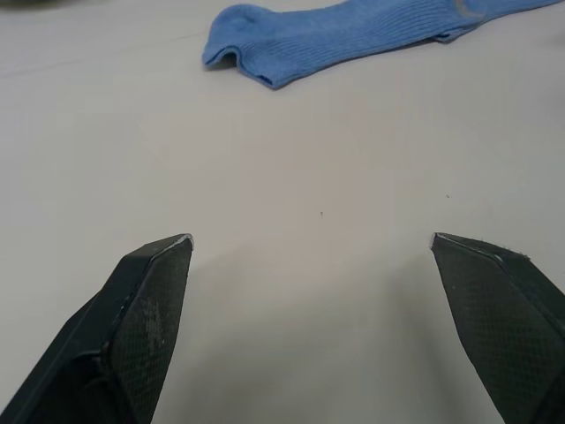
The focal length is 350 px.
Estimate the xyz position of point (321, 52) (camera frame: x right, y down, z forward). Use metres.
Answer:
(0.026, -0.105, 0.231)

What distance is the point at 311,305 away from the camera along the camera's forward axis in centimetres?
11.6

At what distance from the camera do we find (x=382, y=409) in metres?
0.093

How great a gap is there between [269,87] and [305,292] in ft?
0.450

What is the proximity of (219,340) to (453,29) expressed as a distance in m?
0.267

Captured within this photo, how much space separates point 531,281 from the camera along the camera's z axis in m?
0.066

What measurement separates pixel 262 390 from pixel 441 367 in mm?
50

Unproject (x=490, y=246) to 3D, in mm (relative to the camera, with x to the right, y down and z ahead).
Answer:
(49, 8, 81)

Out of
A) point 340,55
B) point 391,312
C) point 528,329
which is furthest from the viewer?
point 340,55

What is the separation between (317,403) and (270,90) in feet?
0.553

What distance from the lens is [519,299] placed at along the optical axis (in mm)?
65

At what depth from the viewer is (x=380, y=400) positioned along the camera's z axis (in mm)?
95

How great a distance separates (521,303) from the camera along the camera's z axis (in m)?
0.064

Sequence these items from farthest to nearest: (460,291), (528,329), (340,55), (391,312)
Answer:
(340,55), (391,312), (460,291), (528,329)

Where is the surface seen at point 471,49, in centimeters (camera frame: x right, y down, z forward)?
(13.2, -11.2, 24.0)

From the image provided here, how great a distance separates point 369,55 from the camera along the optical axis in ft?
0.774

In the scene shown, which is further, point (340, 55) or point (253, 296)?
point (340, 55)

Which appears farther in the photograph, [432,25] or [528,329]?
[432,25]

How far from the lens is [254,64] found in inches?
8.66

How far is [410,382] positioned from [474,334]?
0.087 feet

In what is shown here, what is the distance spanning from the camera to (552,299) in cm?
6.2
